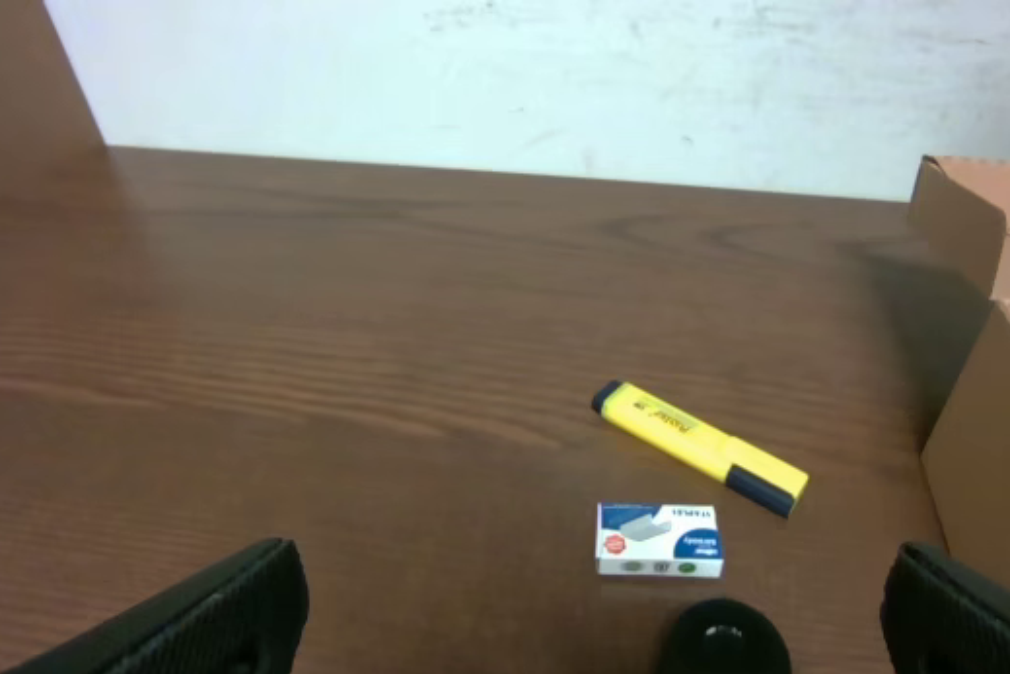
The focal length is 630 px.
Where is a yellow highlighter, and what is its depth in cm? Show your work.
Location: (752, 470)
Opposite edges: (598, 395), (799, 497)
Size in the image = √((799 − 598)² + (497 − 395)²) = 225 px
True size ≈ 11.4 cm
Distance = focal length × true size ÷ size in the image = 630 × 11.4 ÷ 225 = 31.9 cm
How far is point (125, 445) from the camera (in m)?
0.321
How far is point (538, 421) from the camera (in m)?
0.345
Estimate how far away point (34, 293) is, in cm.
42.7
